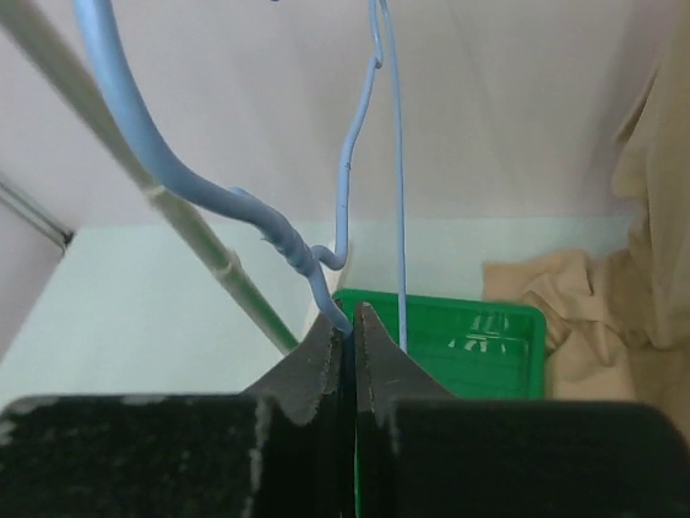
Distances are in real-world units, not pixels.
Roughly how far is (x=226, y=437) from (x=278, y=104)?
559mm

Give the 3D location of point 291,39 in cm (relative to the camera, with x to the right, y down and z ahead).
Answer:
(-5.4, -22.1, 47.6)

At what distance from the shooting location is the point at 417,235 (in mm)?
691

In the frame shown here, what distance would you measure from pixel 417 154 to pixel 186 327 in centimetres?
41.1

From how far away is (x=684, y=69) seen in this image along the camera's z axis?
31.8 cm

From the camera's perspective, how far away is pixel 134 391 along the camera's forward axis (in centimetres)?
66.7

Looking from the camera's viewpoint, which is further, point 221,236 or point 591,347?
point 221,236

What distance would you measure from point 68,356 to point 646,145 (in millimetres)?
800

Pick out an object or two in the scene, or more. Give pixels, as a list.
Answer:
- light-blue wire hanger (287,247)

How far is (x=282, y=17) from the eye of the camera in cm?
45.7

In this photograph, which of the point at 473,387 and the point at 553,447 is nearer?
the point at 553,447

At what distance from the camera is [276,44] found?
1.588ft

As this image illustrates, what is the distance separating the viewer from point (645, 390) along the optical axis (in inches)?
18.65

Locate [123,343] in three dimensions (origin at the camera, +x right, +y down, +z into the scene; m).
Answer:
(-0.333, 0.126, 0.720)

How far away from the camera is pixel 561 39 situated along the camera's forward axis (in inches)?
16.93

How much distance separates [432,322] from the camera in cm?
58.0

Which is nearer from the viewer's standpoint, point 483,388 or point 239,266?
point 239,266

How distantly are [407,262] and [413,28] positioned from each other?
0.32 meters
